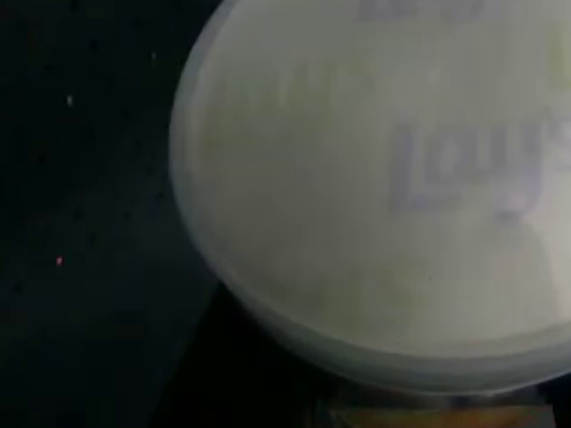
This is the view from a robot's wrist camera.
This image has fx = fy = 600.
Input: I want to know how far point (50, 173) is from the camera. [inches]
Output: 14 inches.
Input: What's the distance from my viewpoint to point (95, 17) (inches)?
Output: 12 inches.
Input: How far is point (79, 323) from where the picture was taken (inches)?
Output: 15 inches.
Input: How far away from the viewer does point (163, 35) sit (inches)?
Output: 14 inches.
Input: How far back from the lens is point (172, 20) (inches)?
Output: 13 inches.
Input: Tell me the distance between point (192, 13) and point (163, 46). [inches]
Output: 1 inch.
